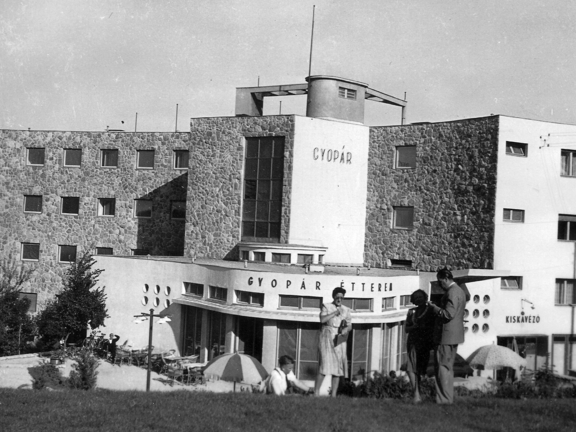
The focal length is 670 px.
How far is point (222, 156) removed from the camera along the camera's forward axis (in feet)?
104

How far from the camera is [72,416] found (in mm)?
9599

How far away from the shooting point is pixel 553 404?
9.73 meters

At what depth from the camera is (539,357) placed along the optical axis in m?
28.3

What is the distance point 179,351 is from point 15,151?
20.2m

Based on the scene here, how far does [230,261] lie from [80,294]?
6810mm

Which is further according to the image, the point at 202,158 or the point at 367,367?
the point at 202,158

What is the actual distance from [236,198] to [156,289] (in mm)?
6240

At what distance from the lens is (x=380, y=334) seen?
78.9 ft

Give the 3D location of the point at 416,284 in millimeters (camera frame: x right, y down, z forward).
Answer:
(5050, 2710, 26321)

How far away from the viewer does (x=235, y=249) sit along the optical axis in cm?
3118

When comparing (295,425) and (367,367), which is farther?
(367,367)

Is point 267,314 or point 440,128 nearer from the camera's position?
point 267,314

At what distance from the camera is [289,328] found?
22.9 m

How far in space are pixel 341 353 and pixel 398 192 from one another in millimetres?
22334

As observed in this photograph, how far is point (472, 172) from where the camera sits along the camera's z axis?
99.1 feet

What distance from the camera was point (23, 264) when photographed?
129 ft

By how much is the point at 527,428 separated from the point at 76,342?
26.0m

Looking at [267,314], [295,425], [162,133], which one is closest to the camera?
[295,425]

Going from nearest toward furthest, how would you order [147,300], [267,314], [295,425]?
[295,425] → [267,314] → [147,300]

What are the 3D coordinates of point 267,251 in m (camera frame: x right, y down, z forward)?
(-0.93, 1.57, 29.47)

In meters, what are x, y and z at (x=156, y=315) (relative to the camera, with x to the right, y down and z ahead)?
(-4.56, 3.44, 23.07)

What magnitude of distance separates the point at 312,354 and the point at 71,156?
23.1 meters
